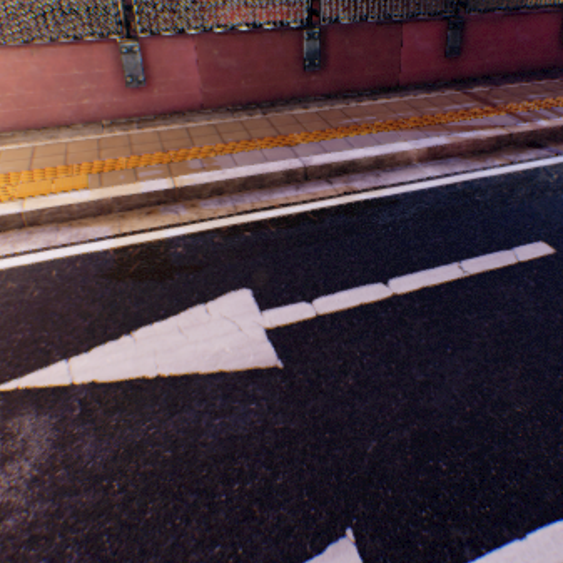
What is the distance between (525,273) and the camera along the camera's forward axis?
14.3 feet

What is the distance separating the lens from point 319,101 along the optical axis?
24.2 ft

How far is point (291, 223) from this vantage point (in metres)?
5.20

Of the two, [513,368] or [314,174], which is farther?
[314,174]

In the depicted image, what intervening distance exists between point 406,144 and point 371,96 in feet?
5.89

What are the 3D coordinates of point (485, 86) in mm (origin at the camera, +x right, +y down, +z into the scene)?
(3245, -3111, 7827)

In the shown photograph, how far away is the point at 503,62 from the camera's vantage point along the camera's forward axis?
803 centimetres

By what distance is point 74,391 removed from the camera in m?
3.70

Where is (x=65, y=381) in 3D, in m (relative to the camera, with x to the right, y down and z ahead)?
(-1.36, 0.60, 3.78)

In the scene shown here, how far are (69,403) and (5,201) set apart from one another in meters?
2.65

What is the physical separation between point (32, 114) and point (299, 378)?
512 centimetres

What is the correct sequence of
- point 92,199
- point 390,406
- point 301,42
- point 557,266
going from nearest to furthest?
point 390,406 → point 557,266 → point 92,199 → point 301,42

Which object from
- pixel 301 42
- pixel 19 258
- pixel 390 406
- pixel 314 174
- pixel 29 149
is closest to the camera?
pixel 390 406

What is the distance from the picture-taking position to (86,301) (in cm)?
442

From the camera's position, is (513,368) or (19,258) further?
(19,258)

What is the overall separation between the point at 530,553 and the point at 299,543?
111 centimetres

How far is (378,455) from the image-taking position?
3.16 metres

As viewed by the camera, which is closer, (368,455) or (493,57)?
(368,455)

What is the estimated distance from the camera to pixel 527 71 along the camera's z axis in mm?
8248

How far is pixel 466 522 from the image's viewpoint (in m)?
2.82

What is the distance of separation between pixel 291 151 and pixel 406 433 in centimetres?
376

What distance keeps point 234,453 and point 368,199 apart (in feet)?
10.3

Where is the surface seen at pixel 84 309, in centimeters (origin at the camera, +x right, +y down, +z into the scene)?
(-147, 17, 434)
